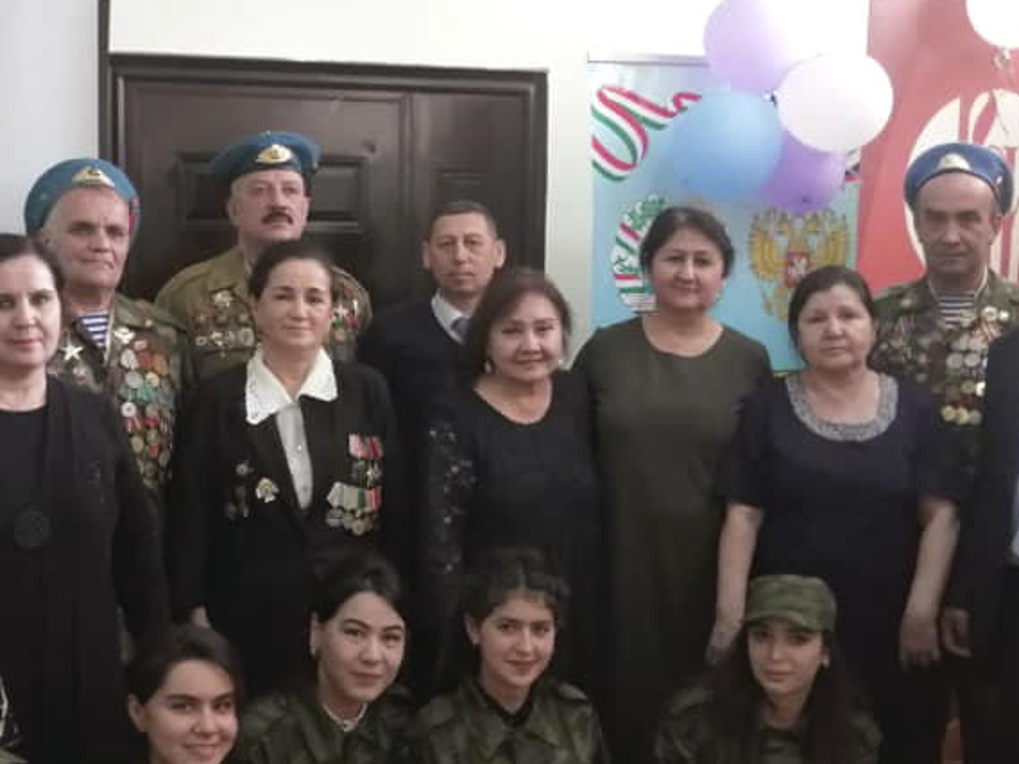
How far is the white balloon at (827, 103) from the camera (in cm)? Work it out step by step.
Opposite edges: (774, 101), (894, 101)
Physical span ≈ 28.5 cm
Apparent span = 894 − 774 = 120 px
Focal length ≈ 1420 px
Depth = focal length × physical span ÷ apparent span = 1420 × 28.5 ÷ 120 = 337.2 cm
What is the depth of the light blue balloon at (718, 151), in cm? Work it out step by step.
Opposite edges: (666, 145), (784, 145)
Physical span ≈ 29.1 cm
Apparent span = 784 − 666 = 118 px
Depth = focal length × physical span ÷ apparent span = 1420 × 29.1 ÷ 118 = 350.2 cm
